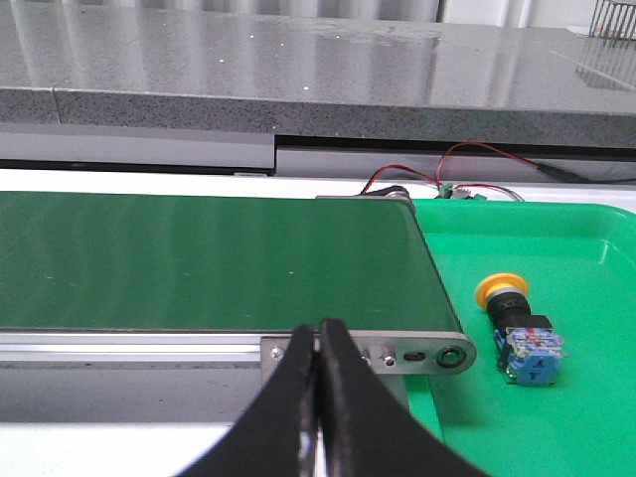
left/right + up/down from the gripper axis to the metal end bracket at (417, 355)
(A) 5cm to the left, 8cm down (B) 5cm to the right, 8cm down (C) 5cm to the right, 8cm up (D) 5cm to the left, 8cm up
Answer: (B)
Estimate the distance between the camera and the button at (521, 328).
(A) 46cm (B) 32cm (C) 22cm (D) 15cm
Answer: (B)
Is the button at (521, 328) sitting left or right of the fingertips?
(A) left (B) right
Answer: (B)
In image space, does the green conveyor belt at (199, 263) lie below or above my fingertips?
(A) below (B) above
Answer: (B)
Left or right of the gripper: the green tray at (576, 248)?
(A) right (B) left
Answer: (A)
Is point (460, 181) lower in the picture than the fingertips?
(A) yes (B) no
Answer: (B)
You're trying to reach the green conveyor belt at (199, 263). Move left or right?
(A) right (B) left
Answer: (B)
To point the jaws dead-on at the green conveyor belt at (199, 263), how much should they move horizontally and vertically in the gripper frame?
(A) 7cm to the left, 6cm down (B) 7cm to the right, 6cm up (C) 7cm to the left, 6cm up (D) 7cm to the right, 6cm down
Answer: (A)
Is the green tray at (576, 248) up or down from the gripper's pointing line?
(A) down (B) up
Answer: (A)
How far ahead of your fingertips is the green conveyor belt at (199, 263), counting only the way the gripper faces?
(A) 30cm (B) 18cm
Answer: (B)
